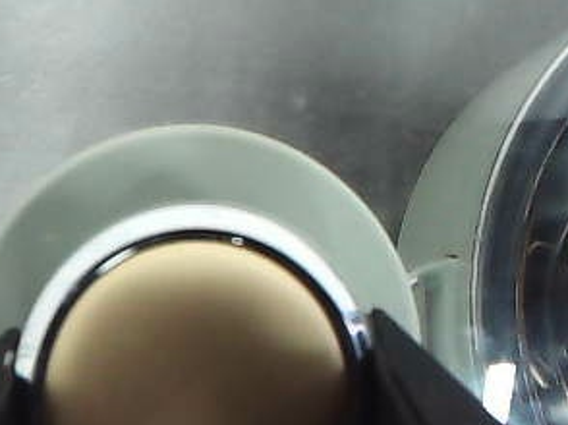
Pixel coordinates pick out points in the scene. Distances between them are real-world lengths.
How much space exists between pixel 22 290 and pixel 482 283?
17.4cm

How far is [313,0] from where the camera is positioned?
0.420 meters

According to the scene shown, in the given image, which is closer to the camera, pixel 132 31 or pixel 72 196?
pixel 72 196

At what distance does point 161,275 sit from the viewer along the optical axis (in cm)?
10.6

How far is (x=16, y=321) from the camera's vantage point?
12.2 centimetres

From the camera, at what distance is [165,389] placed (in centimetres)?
10.5

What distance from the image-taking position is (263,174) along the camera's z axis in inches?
4.88

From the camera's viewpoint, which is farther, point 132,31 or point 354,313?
point 132,31

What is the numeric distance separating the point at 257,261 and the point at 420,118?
12.50 inches

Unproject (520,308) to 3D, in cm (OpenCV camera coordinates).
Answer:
(7.1, 2.8, 27.8)

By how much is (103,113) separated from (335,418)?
325mm

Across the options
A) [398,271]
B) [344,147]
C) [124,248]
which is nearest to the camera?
[124,248]

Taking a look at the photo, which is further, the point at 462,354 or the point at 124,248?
the point at 462,354

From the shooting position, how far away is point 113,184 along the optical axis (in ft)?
0.400

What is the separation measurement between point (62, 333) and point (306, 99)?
1.042 feet

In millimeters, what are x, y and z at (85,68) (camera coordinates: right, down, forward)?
(-95, -69, 413)

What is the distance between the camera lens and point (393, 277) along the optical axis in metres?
0.140

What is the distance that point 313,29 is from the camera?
0.418 metres

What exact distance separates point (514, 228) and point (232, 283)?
18.6 cm

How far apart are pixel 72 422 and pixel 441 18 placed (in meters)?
0.351

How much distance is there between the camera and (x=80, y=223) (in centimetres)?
12.2

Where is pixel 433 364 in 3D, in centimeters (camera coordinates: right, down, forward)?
(1.8, 1.9, 11.4)

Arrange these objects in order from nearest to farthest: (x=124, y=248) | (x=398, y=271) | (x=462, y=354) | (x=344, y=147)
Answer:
(x=124, y=248) < (x=398, y=271) < (x=462, y=354) < (x=344, y=147)
